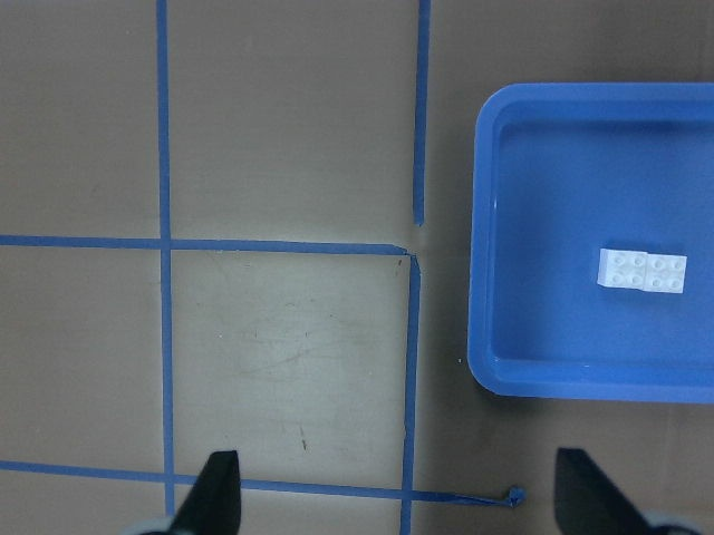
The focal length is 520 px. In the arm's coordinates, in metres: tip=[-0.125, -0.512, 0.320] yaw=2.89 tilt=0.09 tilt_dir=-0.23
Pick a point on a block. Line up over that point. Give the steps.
Block: pixel (623, 268)
Going straight down, the gripper lands at: (405, 292)
Offset right in the picture ≈ 0.186 m
Offset up in the picture ≈ 0.026 m
Picture right, in the arm's axes = (cos(yaw), sin(yaw)) = (cos(2.89), sin(2.89)) = (-0.969, 0.249)
Picture up, in the arm's axes = (-sin(yaw), cos(yaw)) = (-0.249, -0.969)
Move = offset right * picture right + offset up * picture up = 0.186 * (-0.969, 0.249) + 0.026 * (-0.249, -0.969) = (-0.187, 0.021) m
Target = tip + move = (-0.125, -0.512) + (-0.187, 0.021) = (-0.312, -0.491) m
Distance to move = sqrt((-0.187)^2 + 0.021^2) = 0.188 m
Lined up to begin with (within 0.02 m)? 0.188 >= 0.02, so no
